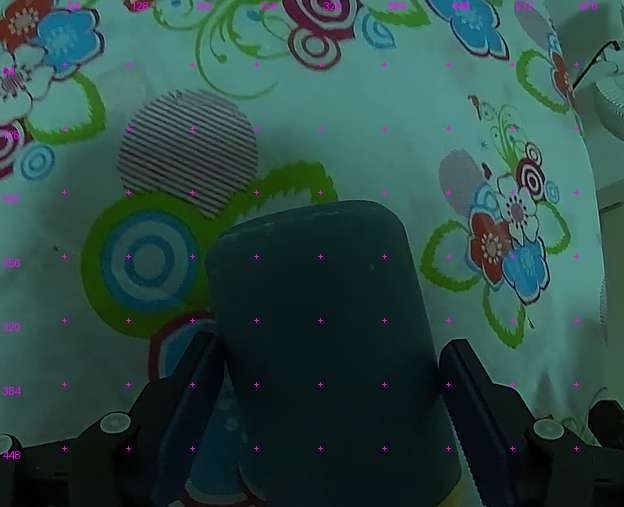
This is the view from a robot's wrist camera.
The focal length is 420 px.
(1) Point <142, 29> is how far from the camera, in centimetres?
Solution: 17.0 cm
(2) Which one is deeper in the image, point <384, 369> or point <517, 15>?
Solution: point <517, 15>
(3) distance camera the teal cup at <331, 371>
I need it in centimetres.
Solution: 9.9 cm
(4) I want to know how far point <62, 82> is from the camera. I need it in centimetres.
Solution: 15.1 cm
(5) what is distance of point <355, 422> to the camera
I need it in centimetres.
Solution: 9.7 cm
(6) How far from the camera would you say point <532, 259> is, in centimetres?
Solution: 22.3 cm
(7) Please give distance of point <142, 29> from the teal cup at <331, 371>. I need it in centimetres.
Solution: 17.5 cm
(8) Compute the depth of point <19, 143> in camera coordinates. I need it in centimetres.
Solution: 13.9 cm
